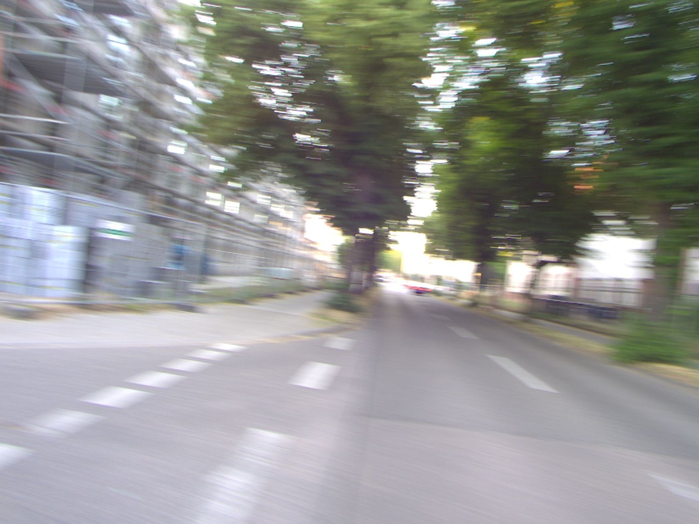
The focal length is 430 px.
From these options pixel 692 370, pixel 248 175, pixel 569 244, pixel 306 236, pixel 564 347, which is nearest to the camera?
pixel 692 370

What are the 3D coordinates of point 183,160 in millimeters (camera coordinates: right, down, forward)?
(-10950, -6475, 29370)

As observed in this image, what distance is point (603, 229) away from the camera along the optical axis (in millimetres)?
19915

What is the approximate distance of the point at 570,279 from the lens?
147 ft

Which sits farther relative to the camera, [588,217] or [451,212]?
[451,212]

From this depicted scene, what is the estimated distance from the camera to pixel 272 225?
169ft

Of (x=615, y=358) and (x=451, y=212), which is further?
(x=451, y=212)

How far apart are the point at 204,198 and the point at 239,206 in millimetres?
7258

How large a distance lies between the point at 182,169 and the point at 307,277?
403 inches

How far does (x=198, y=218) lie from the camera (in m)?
32.5

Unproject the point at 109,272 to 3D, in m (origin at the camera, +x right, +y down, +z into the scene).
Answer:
(-7.18, 0.31, 13.31)

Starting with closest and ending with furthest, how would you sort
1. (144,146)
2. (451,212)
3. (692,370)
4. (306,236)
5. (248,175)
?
(692,370) < (248,175) < (144,146) < (451,212) < (306,236)

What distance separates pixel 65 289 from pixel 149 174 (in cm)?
1596

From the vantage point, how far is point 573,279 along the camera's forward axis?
4420 centimetres

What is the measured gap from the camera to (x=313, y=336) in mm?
9548

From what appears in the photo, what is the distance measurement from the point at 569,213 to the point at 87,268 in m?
18.6

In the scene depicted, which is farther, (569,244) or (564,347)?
(569,244)

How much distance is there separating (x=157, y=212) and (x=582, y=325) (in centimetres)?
2517

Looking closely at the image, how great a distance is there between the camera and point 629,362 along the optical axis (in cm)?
1011

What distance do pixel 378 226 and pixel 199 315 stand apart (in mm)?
8121

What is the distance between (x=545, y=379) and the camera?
25.6ft

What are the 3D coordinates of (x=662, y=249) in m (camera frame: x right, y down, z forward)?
(7.93, -0.30, 10.54)

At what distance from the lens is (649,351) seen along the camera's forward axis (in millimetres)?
10033
